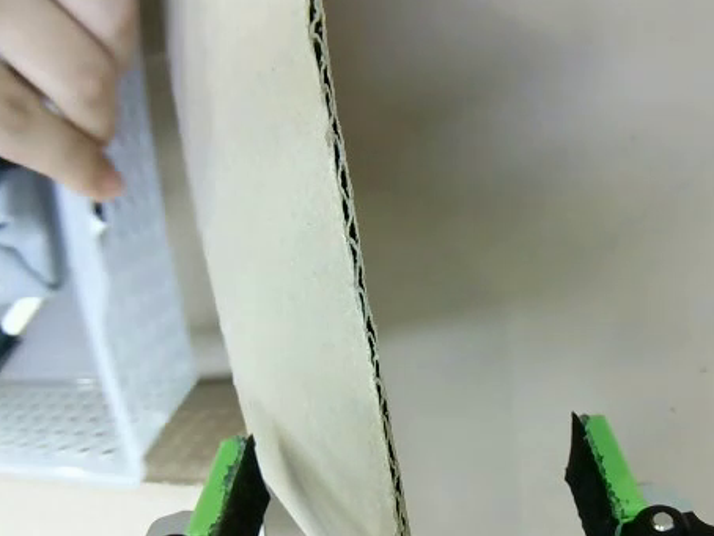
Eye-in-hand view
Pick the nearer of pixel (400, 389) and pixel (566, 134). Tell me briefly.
I'd say pixel (566, 134).
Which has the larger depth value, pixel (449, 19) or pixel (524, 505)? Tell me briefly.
It would be pixel (524, 505).
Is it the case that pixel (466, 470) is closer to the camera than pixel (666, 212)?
no
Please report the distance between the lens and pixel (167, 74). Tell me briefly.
Roughly 26.8 cm from the viewpoint.
